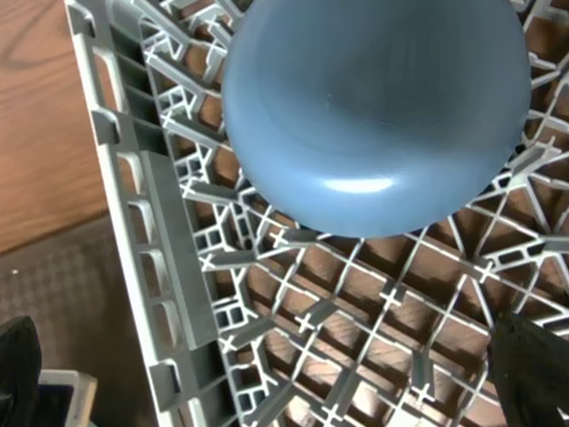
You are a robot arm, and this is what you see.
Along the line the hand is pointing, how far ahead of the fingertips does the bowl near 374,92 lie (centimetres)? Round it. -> About 17 cm along the axis.
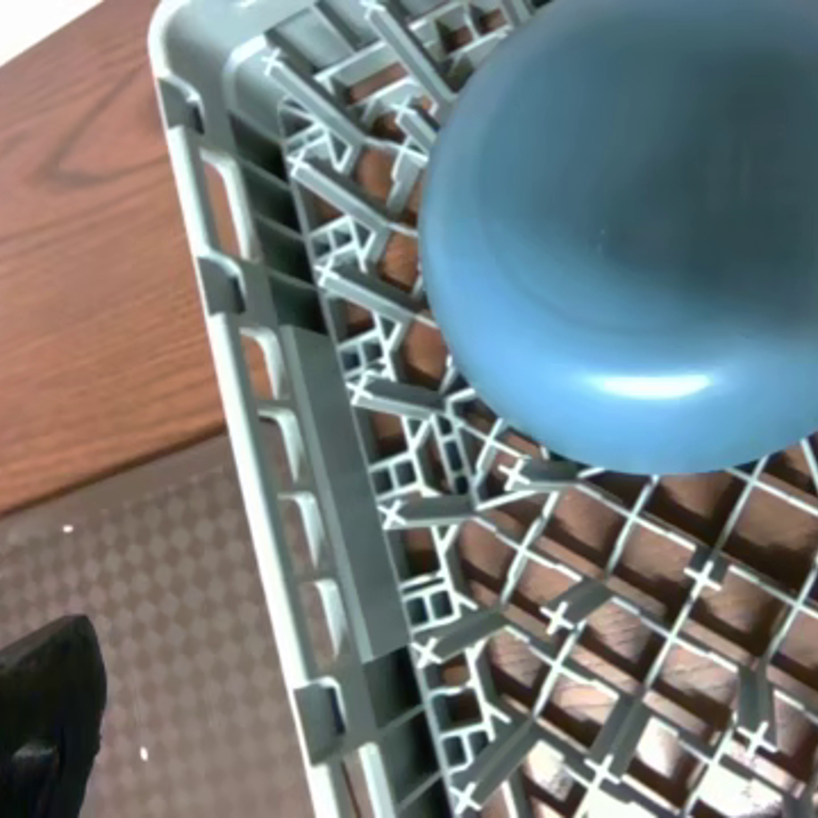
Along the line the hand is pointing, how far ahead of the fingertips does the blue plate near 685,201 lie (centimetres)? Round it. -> About 18 cm along the axis.
